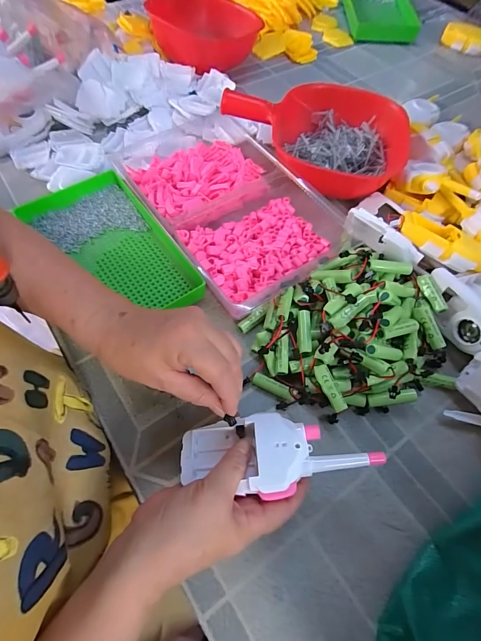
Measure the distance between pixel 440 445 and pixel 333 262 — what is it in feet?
0.793

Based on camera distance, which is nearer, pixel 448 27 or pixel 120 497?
pixel 120 497

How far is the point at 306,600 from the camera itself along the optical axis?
0.948 ft

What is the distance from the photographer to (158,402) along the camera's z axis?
1.190 ft

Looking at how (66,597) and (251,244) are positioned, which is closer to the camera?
(66,597)

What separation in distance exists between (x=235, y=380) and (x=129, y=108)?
0.546 meters

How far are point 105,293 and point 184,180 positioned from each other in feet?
0.915

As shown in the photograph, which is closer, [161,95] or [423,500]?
[423,500]

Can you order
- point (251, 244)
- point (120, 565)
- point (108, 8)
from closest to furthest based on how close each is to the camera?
point (120, 565) < point (251, 244) < point (108, 8)

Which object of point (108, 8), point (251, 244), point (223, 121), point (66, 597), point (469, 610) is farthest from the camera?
point (108, 8)

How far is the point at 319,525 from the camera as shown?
318 millimetres

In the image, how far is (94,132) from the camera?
1.867 ft

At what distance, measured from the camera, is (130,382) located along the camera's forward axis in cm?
37.3

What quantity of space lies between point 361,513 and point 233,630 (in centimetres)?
15.3

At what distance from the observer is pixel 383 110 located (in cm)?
52.9

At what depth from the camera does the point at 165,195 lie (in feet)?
1.535

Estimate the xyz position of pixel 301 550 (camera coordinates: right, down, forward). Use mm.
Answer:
(58, 217, 307)

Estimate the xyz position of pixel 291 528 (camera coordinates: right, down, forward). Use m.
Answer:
(0.050, 0.202, 0.317)

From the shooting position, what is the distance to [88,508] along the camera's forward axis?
286mm

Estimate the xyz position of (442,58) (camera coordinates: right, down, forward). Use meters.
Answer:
(0.462, -0.599, 0.744)

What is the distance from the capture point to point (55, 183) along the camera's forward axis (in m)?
0.499

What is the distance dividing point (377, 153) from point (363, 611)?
59.0 centimetres

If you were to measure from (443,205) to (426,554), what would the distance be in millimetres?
436
